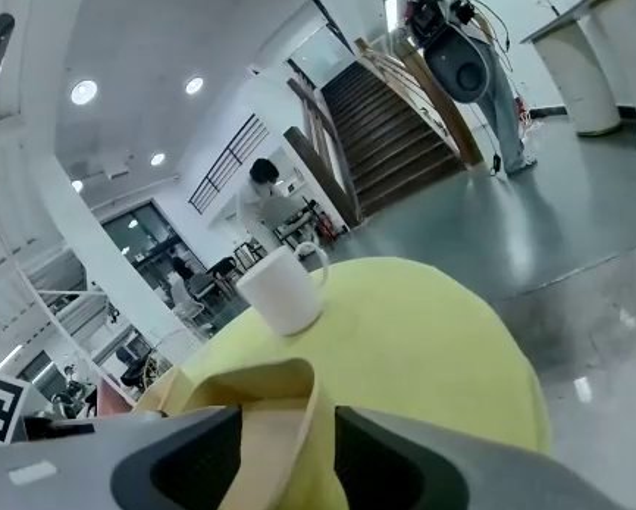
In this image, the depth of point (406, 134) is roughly 2.65 metres.
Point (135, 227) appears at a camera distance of 5.98 metres.
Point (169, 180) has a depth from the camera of 7.02 metres.
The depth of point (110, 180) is 4.83 metres.
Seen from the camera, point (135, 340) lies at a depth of 4.11 metres.
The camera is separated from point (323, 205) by 2.53 metres.
